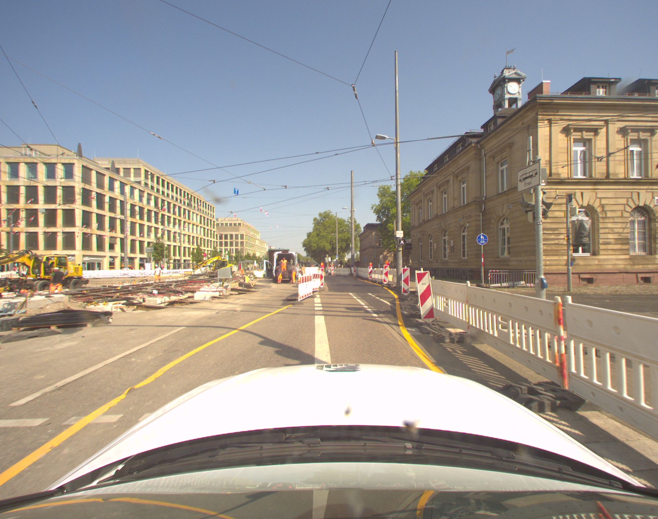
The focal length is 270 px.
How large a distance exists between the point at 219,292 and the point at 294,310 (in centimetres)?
933

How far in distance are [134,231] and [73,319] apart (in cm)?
6289

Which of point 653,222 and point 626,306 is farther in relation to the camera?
point 653,222

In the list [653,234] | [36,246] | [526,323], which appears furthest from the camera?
[36,246]

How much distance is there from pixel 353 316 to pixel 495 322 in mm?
3799

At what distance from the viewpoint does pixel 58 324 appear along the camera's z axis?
6.52 meters

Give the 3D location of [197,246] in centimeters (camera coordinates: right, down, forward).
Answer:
(-3576, -353, 7389)

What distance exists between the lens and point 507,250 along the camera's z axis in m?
17.6

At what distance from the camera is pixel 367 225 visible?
68.5m

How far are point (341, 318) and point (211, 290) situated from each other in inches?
498

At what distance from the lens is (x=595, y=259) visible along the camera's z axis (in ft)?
47.9

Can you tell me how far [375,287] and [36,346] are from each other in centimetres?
1305

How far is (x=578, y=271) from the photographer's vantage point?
1450 cm

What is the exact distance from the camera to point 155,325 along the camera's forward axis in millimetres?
6660

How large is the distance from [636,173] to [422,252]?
56.3 ft

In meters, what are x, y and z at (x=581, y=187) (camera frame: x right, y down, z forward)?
(14.16, -3.96, 14.67)

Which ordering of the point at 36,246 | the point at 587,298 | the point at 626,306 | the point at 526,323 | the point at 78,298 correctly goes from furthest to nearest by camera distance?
the point at 36,246, the point at 78,298, the point at 587,298, the point at 626,306, the point at 526,323

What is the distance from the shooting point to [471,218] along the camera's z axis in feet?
67.1

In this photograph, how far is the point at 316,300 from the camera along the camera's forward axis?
423 inches

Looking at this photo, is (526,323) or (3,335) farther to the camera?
(3,335)

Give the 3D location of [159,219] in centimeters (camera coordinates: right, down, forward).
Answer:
(-4163, -976, 6679)

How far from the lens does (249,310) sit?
27.7 ft
